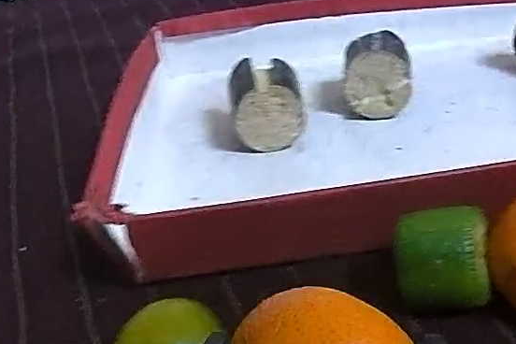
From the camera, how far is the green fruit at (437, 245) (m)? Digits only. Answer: 0.208
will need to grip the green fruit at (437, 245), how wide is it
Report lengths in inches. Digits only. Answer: 1.1
